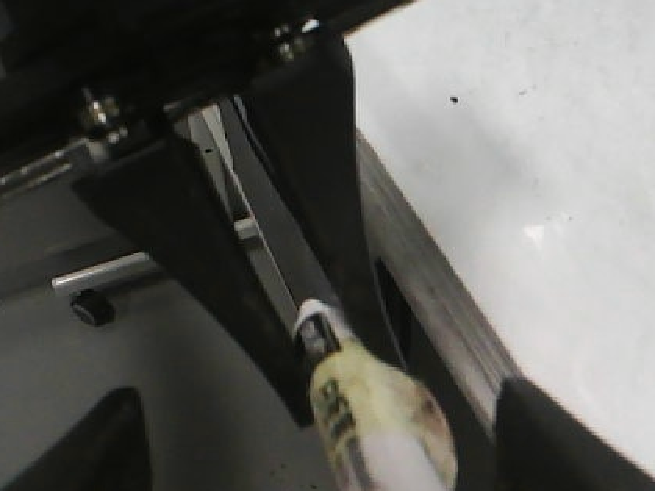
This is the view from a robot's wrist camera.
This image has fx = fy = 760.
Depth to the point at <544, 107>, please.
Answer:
~0.275 meters
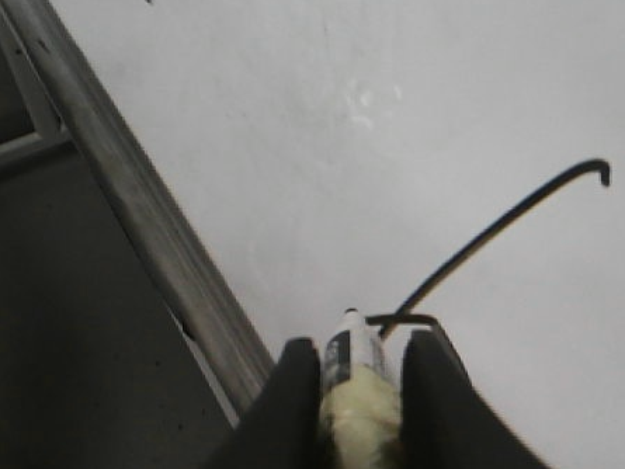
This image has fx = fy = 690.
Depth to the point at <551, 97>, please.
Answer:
~0.195 meters
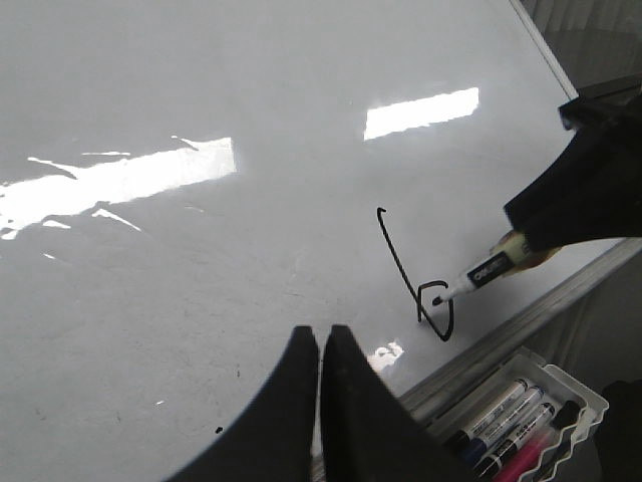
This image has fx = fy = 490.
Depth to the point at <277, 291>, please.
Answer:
~0.306 meters
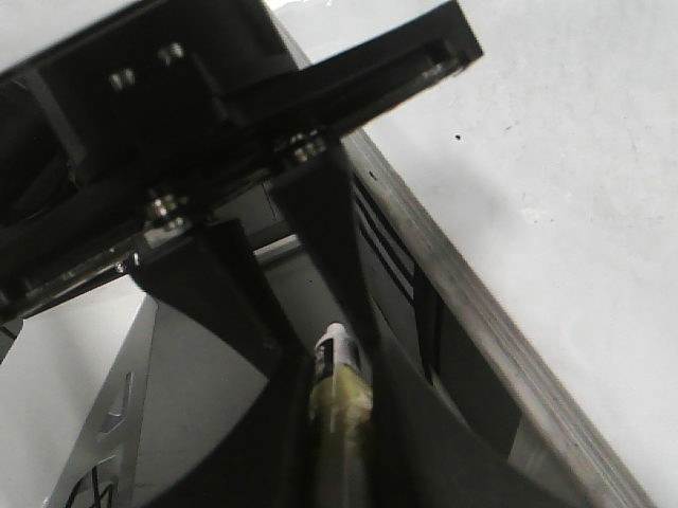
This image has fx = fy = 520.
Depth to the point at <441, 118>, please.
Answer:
~0.291 meters
